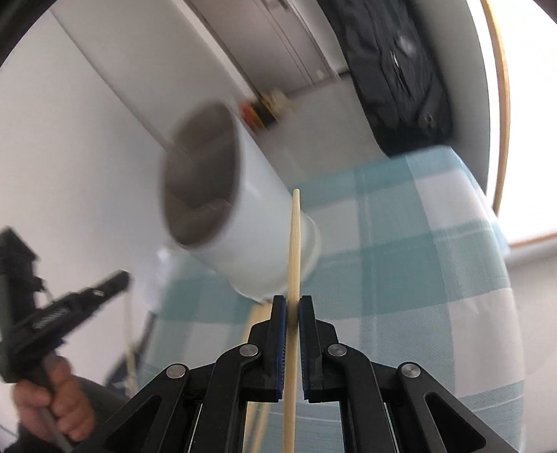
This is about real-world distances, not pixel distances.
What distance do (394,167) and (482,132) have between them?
158 millimetres

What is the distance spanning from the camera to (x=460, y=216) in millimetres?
179

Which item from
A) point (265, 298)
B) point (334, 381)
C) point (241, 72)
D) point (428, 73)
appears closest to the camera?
point (334, 381)

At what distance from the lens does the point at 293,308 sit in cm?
11.2

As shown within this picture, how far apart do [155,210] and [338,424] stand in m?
1.28

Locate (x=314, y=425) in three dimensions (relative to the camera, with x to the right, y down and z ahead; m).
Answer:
(0.025, 0.154, 0.136)

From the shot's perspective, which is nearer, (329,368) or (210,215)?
(329,368)

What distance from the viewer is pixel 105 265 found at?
85.6cm

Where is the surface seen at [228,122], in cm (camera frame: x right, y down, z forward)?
(-4.6, -9.4, 19.7)

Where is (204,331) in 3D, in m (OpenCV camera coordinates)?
(-0.094, 0.128, 0.263)

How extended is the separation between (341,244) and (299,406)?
0.537 ft

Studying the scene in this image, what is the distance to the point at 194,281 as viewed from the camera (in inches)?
13.37

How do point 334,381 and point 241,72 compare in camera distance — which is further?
point 241,72

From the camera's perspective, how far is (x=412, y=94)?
311 mm

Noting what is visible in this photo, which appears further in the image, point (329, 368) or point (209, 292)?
point (209, 292)

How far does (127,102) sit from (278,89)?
5.448 feet

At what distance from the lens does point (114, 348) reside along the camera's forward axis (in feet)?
2.51

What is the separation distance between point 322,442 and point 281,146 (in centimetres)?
154.1

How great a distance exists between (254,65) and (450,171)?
251.8 centimetres

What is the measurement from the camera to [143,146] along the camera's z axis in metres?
1.14

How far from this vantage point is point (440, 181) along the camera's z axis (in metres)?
0.22

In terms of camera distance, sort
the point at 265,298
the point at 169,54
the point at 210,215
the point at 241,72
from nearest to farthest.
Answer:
1. the point at 210,215
2. the point at 265,298
3. the point at 169,54
4. the point at 241,72

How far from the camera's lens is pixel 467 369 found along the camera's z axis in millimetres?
103
